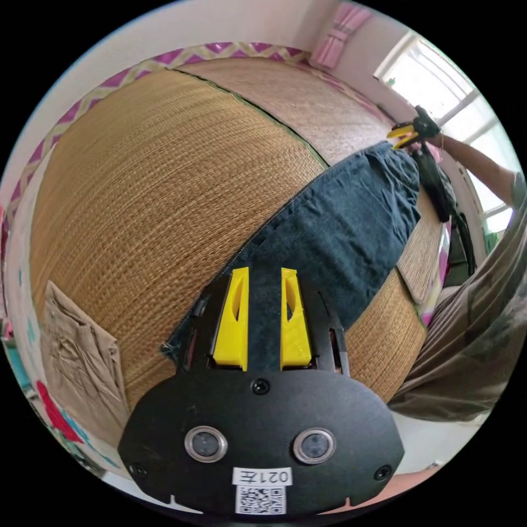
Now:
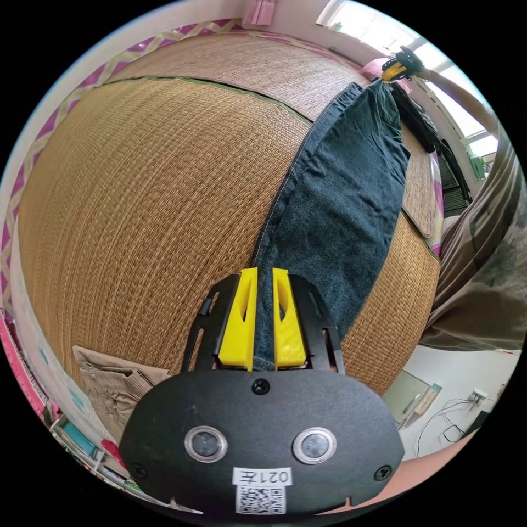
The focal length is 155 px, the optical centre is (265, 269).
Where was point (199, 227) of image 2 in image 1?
[193, 224]
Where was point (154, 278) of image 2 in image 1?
[139, 252]
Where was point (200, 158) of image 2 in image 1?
[218, 168]
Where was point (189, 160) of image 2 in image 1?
[209, 167]
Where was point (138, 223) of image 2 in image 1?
[147, 202]
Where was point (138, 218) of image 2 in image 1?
[149, 198]
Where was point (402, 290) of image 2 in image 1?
[377, 349]
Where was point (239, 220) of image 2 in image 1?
[228, 231]
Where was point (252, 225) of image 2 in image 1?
[238, 239]
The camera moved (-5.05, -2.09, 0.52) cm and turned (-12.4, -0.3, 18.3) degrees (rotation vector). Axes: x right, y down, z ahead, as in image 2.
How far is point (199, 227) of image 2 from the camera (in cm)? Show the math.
In image 1: (193, 224)
Lens distortion: too large to triangulate
Depth by eye ≈ 24.2 cm
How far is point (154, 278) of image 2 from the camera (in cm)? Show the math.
In image 1: (139, 252)
Lens distortion: too large to triangulate
Depth by eye ≈ 23.2 cm
